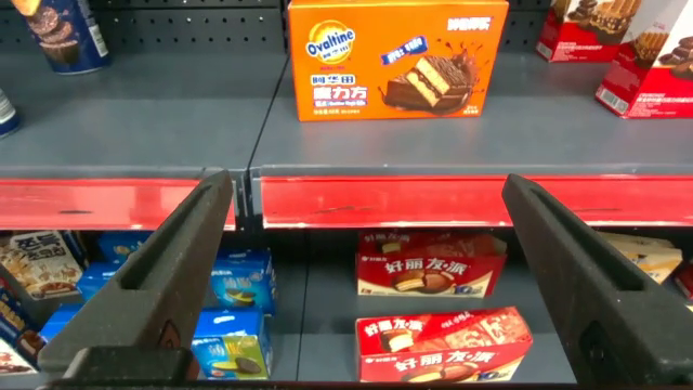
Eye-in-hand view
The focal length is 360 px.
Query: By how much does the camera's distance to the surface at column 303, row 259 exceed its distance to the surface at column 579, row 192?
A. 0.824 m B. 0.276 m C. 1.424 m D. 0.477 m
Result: D
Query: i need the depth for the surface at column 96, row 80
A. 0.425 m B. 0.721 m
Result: A
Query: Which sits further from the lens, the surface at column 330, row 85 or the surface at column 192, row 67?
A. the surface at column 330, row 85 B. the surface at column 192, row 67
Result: B
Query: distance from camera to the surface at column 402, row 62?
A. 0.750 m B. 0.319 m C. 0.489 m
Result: B
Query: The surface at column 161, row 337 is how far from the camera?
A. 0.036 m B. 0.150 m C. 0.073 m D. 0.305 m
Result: C
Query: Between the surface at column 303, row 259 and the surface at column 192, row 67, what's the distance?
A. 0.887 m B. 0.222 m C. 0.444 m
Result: C
